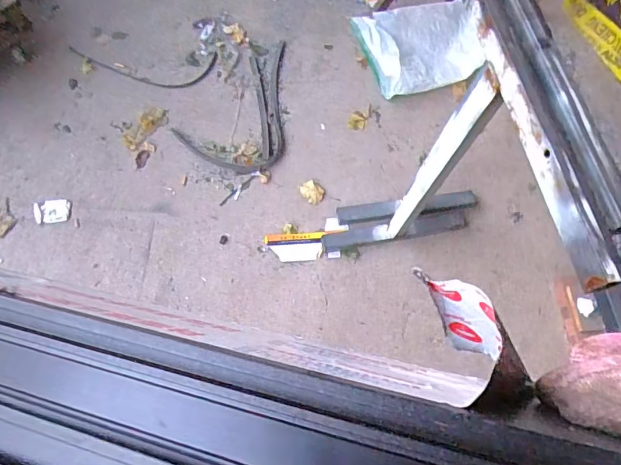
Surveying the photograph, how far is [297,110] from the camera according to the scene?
5.876 feet

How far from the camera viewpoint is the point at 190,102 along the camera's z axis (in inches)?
69.71

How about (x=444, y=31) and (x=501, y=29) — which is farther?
(x=444, y=31)

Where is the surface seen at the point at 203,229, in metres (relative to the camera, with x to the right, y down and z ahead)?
(-0.367, -0.009, 1.557)

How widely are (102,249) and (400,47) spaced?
136.8cm

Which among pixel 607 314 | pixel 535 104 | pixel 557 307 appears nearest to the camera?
pixel 535 104

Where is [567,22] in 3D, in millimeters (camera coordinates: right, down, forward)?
(1094, -897, 1925)

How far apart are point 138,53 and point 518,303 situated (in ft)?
5.865

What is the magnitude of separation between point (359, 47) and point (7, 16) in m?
1.352

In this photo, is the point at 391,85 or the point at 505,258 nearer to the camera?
the point at 505,258

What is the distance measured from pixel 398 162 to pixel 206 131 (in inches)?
28.82

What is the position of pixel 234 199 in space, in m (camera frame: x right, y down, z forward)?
(-0.273, -0.118, 1.615)

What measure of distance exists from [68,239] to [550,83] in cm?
148.3

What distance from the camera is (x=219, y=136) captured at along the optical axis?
170.6 cm

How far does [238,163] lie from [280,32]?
2.120ft

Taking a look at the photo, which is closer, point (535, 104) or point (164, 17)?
point (535, 104)

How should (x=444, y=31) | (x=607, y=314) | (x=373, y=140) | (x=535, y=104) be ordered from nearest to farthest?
(x=535, y=104) < (x=607, y=314) < (x=373, y=140) < (x=444, y=31)

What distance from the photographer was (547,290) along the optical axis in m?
1.549

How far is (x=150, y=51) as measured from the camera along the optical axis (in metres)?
1.907

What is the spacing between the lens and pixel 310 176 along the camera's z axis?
65.01 inches

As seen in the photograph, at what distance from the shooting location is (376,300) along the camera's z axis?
4.958 feet

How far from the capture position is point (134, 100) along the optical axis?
1.738 metres

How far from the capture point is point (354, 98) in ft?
5.929
